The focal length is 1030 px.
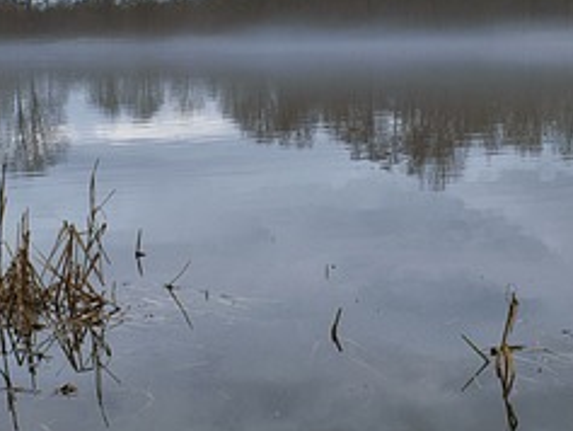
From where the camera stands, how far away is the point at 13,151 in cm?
1731

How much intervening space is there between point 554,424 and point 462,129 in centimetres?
1381

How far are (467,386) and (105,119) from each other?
59.9 ft

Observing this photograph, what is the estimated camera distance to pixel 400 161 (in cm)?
1472

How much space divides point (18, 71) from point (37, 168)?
35856 mm

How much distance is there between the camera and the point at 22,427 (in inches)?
209

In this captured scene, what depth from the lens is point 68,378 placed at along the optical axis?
19.9 ft

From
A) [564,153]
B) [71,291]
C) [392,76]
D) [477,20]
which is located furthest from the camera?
[477,20]

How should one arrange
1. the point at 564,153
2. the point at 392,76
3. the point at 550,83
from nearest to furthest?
the point at 564,153 → the point at 550,83 → the point at 392,76

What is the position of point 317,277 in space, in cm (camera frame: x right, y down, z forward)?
(25, 48, 815)

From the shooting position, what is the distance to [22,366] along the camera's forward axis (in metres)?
6.32

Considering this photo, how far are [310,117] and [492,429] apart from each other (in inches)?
661

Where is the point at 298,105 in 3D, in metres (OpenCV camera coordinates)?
(0.29, -2.64, 24.56)

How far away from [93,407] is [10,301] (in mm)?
1770

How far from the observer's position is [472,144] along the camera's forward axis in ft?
53.9

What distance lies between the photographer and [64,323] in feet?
23.1

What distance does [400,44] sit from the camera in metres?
72.7

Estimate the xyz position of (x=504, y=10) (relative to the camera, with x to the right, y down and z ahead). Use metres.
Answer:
(16.76, -15.74, 78.34)

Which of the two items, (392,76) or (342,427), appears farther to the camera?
(392,76)

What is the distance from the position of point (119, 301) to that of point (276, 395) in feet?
7.90

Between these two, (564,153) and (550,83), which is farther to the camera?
(550,83)

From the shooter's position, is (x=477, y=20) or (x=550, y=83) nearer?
(x=550, y=83)

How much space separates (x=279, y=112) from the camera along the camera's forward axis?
904 inches
